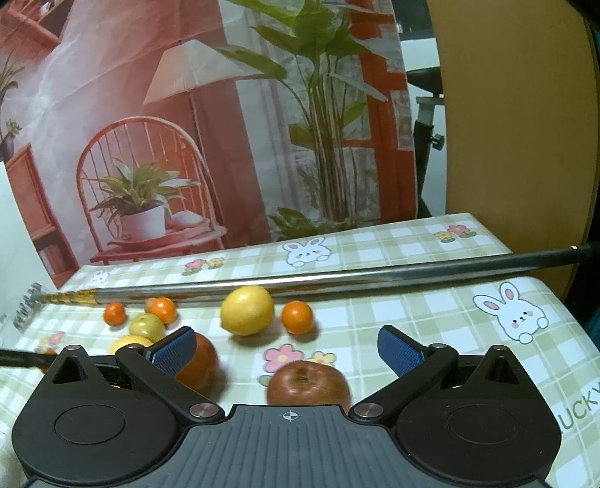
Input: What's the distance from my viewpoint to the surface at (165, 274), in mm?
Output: 486 millimetres.
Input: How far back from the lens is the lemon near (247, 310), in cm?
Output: 29.5 centimetres.
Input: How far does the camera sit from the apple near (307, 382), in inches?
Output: 7.4 inches.
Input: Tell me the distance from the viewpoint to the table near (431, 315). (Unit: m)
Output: 0.283 metres.
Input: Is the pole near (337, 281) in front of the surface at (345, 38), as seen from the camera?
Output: Yes.
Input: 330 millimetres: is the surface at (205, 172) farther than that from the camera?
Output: Yes.
